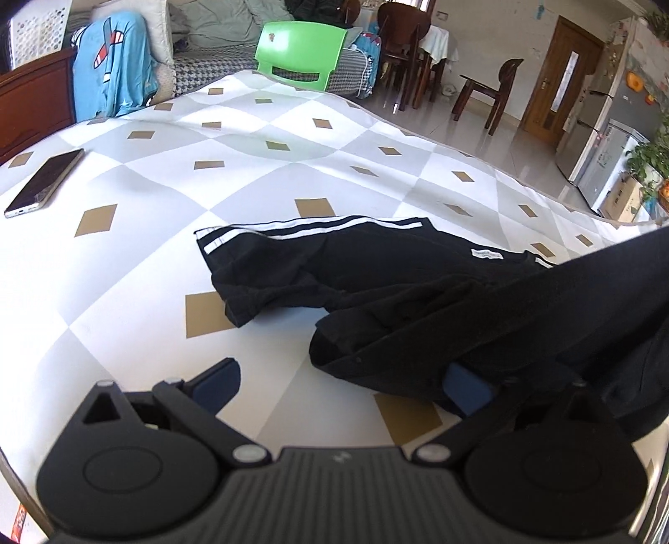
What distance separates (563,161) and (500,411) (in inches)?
128.19

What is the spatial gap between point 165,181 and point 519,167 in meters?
2.258

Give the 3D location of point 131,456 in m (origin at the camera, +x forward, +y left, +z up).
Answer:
(0.050, 0.047, -0.038)

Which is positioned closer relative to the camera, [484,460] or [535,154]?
[484,460]

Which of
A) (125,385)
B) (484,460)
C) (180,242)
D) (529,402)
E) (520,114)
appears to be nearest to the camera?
(484,460)

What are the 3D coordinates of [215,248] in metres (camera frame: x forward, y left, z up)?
(0.259, 0.112, 0.035)

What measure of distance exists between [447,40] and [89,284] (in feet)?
8.526

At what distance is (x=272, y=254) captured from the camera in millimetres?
268

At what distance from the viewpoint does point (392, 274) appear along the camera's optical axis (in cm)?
28.6

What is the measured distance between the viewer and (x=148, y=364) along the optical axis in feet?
0.618

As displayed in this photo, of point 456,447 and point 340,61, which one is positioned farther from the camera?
point 340,61

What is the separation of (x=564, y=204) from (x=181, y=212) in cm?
89.6

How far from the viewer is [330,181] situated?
416 millimetres

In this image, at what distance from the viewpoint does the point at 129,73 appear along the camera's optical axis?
1.438 feet

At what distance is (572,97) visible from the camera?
284.2cm

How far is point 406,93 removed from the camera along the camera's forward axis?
1925 mm

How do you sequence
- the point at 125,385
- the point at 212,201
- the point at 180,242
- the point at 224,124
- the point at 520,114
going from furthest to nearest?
the point at 520,114 > the point at 224,124 > the point at 212,201 > the point at 180,242 > the point at 125,385

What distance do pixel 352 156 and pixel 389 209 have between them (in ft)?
0.808

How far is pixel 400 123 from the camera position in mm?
1764

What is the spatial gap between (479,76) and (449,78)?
65.7 centimetres

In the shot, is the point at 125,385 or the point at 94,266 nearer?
the point at 125,385

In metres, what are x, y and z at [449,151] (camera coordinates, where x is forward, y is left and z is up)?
(0.707, -0.275, 0.348)

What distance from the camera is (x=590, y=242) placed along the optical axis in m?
0.555
